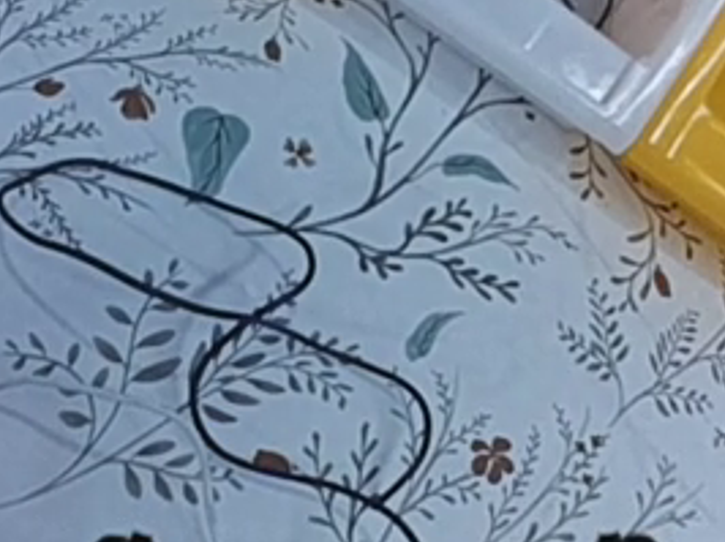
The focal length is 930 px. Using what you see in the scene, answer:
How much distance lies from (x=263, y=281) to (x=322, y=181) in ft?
0.132

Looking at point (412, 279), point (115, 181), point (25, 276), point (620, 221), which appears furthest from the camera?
point (620, 221)

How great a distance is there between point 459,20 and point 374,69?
3.5 centimetres

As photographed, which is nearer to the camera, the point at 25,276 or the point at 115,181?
the point at 25,276

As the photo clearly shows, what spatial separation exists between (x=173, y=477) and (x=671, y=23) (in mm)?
202

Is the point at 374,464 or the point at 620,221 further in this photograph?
the point at 620,221

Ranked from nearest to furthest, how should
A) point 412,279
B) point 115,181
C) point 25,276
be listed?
point 25,276
point 115,181
point 412,279

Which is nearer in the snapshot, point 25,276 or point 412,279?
point 25,276

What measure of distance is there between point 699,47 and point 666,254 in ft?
0.253

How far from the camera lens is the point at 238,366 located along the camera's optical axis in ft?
0.748

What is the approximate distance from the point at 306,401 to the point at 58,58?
11.6 centimetres

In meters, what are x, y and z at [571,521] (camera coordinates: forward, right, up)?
(0.249, 0.057, -0.071)

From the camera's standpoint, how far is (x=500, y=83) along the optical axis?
0.321 metres

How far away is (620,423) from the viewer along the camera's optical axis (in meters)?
0.273

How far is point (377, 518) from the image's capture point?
8.89 inches

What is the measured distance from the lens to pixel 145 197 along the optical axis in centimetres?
23.8

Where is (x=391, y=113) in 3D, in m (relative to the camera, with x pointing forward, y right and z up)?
(0.291, 0.009, 0.050)

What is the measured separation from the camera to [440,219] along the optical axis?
27.9 centimetres

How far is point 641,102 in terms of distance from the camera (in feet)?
0.916

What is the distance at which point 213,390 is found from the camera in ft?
0.729

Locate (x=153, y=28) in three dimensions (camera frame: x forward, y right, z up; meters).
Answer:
(0.264, -0.062, 0.071)

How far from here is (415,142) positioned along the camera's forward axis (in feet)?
0.949

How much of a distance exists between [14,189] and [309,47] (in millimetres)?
110
